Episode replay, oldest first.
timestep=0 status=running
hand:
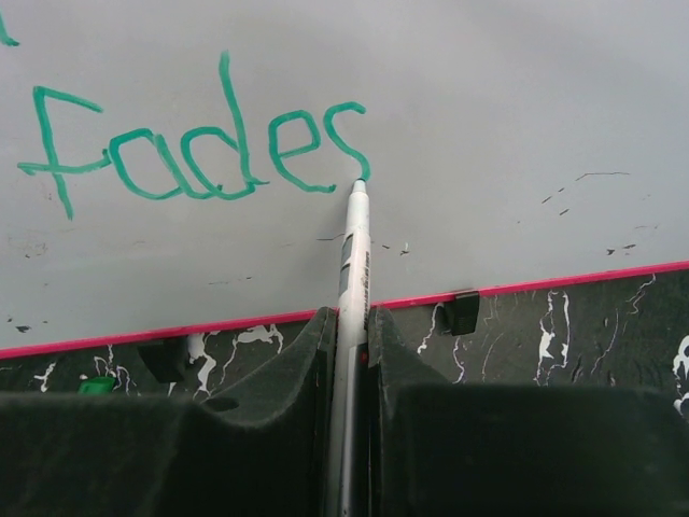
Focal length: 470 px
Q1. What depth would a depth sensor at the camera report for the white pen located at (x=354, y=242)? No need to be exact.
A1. Its depth is about 16 cm.

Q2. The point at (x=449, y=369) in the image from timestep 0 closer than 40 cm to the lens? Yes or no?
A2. yes

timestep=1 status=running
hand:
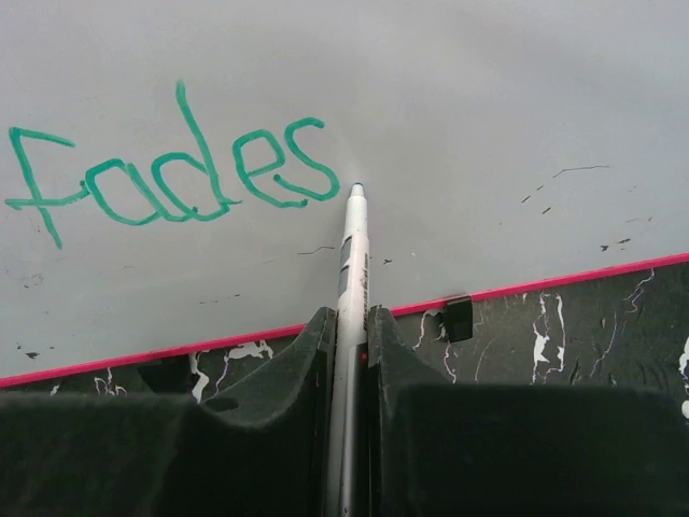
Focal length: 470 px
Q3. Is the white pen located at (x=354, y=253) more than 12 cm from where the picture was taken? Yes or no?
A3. yes

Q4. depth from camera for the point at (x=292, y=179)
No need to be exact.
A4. Close to 18 cm.

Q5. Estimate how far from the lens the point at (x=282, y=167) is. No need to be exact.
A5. The camera is 17 cm from the point at (x=282, y=167).

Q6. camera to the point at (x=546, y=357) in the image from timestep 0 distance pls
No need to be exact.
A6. Depth: 26 cm.

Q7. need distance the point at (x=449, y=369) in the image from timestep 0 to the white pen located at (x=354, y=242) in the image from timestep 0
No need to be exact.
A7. 14 cm or so.

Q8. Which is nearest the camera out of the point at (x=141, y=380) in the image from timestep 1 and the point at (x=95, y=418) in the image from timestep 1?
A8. Should be the point at (x=95, y=418) in the image from timestep 1.

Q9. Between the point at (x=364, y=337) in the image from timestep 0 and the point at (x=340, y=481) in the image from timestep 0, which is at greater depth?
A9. The point at (x=364, y=337) in the image from timestep 0 is more distant.

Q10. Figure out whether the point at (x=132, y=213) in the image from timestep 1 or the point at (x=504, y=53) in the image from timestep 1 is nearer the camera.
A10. Should be the point at (x=504, y=53) in the image from timestep 1.

